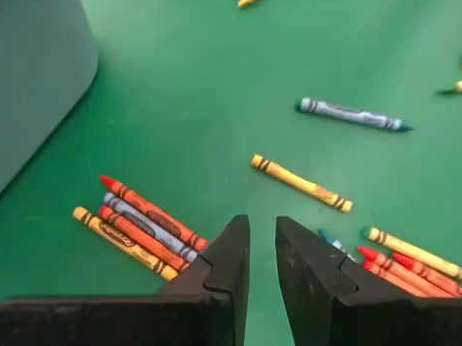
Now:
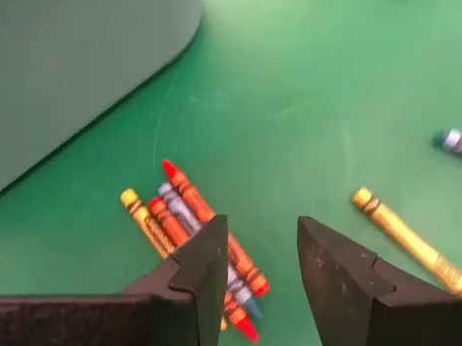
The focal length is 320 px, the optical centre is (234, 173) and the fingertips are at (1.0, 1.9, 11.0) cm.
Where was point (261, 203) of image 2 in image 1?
[187, 186]
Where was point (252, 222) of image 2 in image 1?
[184, 201]
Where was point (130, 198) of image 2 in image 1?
[81, 212]
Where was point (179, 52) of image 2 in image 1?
[88, 87]
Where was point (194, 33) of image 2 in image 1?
[96, 69]
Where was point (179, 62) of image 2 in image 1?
[90, 94]
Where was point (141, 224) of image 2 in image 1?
[96, 230]
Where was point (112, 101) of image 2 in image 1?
[42, 140]
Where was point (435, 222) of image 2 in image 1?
[310, 163]
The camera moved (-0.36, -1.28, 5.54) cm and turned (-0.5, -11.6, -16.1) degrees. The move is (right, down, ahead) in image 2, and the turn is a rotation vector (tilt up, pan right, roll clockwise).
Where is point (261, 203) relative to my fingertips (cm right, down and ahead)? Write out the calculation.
Match in image 1: (187, 186)
Lens distortion: small
Corrected for the turn = (187, 186) rotated by (0.5, 11.6, 16.1) degrees = (250, 179)
Disparity in y = 179 - 203 = -24 px
Pixels from centre = 179 - 173 = 6 px
Depth = (focal length × move down - pixels from centre × move ahead) / disparity = (320 × (-1.28) - 6 × 5.54) / (-24) = (-409.6 - 33.24) / (-24) = -442.84 / (-24) = 18.5 cm
Right of the camera = (x - centre x) × depth / focal length = (261 - 234) × 18.5 / 320 = 1.6 cm
Down from the camera = (y - centre y) × depth / focal length = (203 - 173) × 18.5 / 320 = 1.7 cm
From the fingertips = (right, down, depth) - fingertips = (1.6, 1.7, 18.5) - (1.0, 1.9, 11.0) = (0.6, -0.2, 7.5) cm
If I closed now, would that point be between the fingertips? no
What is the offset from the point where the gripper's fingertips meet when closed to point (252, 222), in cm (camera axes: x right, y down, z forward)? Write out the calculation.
Match in image 1: (184, 201)
Lens distortion: small
Corrected for the turn = (184, 201) rotated by (0.5, 11.6, 16.1) degrees = (243, 192)
Disparity in y = 192 - 222 = -30 px
Pixels from centre = 192 - 173 = 19 px
Depth = (focal length × move down - pixels from centre × move ahead) / disparity = (320 × (-1.28) - 19 × 5.54) / (-30) = (-409.6 - 105.26) / (-30) = -514.86 / (-30) = 17.2 cm
Right of the camera = (x - centre x) × depth / focal length = (252 - 234) × 17.2 / 320 = 1.0 cm
Down from the camera = (y - centre y) × depth / focal length = (222 - 173) × 17.2 / 320 = 2.6 cm
From the fingertips = (right, down, depth) - fingertips = (1.0, 2.6, 17.2) - (1.0, 1.9, 11.0) = (0.0, 0.7, 6.2) cm
If I closed now, would that point be between the fingertips? no
